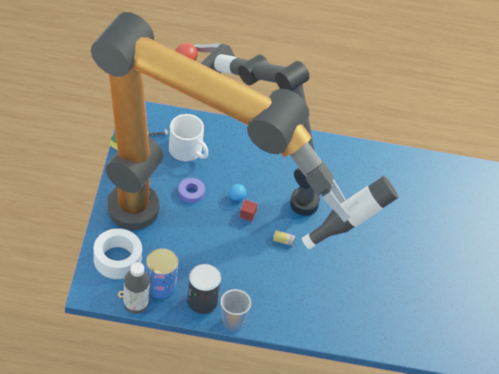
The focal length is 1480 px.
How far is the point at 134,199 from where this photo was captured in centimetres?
361.9

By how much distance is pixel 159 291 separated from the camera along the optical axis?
3532 mm

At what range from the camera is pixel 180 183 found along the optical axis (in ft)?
12.32

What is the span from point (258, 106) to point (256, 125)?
0.04 meters

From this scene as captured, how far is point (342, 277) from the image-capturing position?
364.3 centimetres

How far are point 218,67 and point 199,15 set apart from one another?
1704mm

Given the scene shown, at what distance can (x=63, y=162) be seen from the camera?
491.5cm

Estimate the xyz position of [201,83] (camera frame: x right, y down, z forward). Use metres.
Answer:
(-0.104, -0.224, 3.224)

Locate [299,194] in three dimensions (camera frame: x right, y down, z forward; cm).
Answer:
(12.4, 1.9, 372.1)

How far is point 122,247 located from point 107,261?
96mm

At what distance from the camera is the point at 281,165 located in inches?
151.36

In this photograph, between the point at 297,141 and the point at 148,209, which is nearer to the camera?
the point at 297,141

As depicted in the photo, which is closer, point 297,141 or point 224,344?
point 297,141

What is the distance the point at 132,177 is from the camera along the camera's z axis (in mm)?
3515

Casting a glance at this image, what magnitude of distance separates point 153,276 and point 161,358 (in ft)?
3.41

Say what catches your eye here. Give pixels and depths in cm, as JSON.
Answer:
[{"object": "bottle", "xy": [355, 211], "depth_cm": 326.0}]

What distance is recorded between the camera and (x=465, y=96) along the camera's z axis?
17.219ft
